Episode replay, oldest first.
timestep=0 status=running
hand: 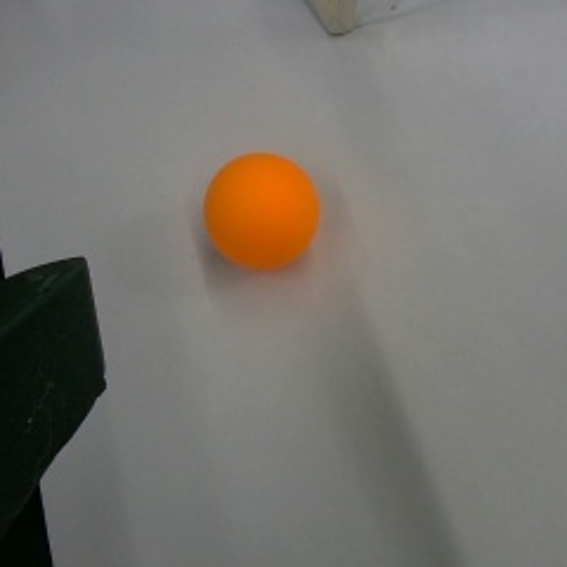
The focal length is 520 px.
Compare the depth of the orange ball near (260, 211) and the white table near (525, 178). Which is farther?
Probably the white table.
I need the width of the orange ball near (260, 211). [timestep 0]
Roughly 39 mm.
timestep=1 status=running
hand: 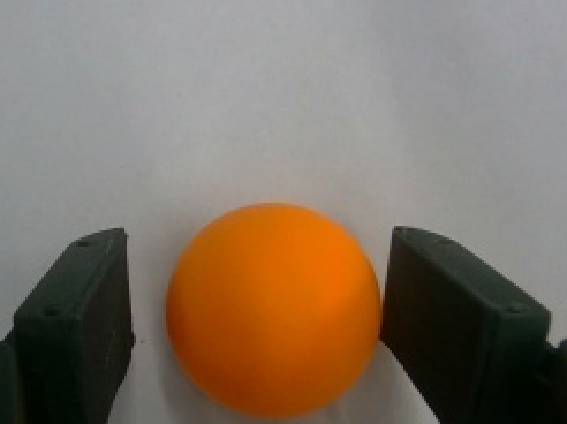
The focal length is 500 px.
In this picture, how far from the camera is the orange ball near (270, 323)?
About 83 mm.
